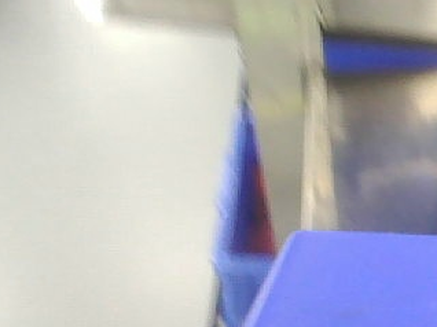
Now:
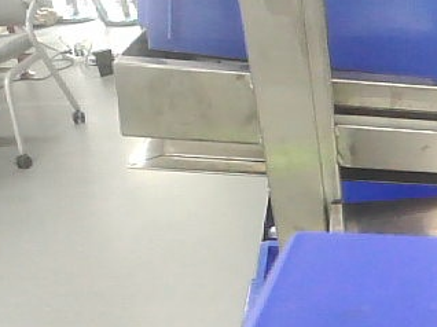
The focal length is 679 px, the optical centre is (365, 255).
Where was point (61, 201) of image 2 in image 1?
[21, 54]
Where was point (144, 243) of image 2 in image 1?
[113, 104]
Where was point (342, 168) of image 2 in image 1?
[323, 26]
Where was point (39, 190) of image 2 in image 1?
out of view
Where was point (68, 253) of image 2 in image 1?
[31, 112]
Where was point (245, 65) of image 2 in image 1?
out of view
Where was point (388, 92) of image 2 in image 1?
out of view
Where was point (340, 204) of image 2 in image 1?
[319, 68]
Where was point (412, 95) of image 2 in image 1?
out of view
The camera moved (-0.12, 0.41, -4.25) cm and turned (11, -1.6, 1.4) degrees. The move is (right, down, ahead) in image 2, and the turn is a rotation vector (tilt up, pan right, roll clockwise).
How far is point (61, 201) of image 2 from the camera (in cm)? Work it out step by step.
Match in image 1: (21, 54)
Lens distortion: small
Corrected for the turn = (21, 54) rotated by (-11, 1.6, -1.4) degrees = (53, 199)
Parallax in x = 53 − 61 = -8 px, too small to triangulate
Estimated depth ≈ 204.0 cm
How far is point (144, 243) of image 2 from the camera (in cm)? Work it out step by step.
Match in image 1: (113, 104)
Lens distortion: small
Corrected for the turn = (113, 104) rotated by (-11, 1.6, -1.4) degrees = (138, 243)
Parallax in x = 138 − 144 = -6 px, too small to triangulate
Estimated depth ≈ 179.7 cm
